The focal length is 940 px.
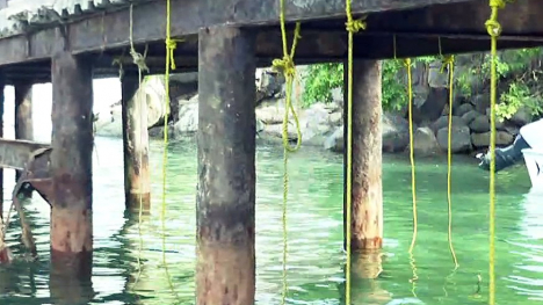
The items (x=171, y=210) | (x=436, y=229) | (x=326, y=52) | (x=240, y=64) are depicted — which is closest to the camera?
(x=240, y=64)

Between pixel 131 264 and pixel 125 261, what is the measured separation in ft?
0.88

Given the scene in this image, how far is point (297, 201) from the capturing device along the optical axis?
701 inches

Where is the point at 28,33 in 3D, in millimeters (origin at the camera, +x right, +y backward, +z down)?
(-2668, -10251, -1313)

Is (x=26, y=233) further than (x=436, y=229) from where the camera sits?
No

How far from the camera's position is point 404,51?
9.95 metres

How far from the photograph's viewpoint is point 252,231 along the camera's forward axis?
690 cm

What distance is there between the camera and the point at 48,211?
16.2m

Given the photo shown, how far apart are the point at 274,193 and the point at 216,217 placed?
40.9ft

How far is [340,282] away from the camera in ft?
32.7

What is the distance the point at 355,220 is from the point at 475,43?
9.26ft

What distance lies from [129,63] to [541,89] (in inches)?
665

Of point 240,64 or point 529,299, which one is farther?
point 529,299

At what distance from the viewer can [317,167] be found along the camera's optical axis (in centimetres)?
2493

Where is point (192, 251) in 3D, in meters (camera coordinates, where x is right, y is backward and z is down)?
(-1.01, -11.98, 1.26)

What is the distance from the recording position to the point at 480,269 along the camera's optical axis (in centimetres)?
1081

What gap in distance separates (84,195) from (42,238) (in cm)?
379

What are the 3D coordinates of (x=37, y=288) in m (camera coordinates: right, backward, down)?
(-2.36, -9.45, 1.37)

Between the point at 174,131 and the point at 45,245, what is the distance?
26.2m

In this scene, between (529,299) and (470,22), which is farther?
(529,299)

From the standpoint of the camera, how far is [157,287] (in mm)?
9689

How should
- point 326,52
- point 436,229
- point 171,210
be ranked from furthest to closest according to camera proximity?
1. point 171,210
2. point 436,229
3. point 326,52

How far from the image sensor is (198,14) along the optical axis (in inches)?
277
